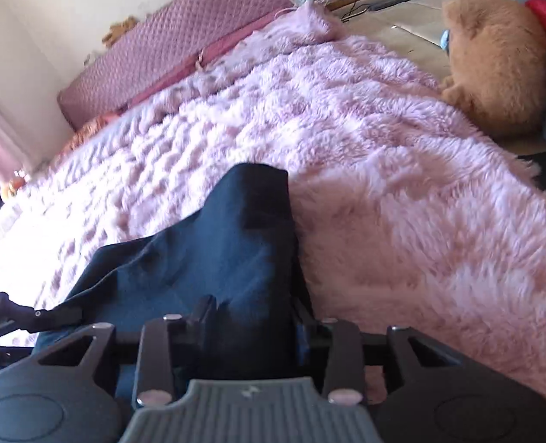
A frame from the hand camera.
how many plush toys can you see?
there's one plush toy in view.
Less than 1000 mm from the camera: is that where the quilted pink headboard at column 177, row 33 is?
Nope
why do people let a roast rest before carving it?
resting helps the meat hold on to its juices when it's cut.
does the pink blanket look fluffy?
yes, it looks fluffy.
Please tell me the depth of the fluffy pink blanket at column 407, row 205 as seen from the camera. Tell me briefly.
I'd estimate 177 mm.
If I'm looking through this camera, how far away is point column 500, row 47? Tell me briefly.
Its depth is about 190 mm.
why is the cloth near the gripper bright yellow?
it isn't yellow, the cloth near the gripper is dark navy.
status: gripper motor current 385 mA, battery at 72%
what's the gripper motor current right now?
the gripper motor current is 385 mA.
From the camera, how far is the tan plush toy at column 501, row 68? Tell me briefly.
200 mm.
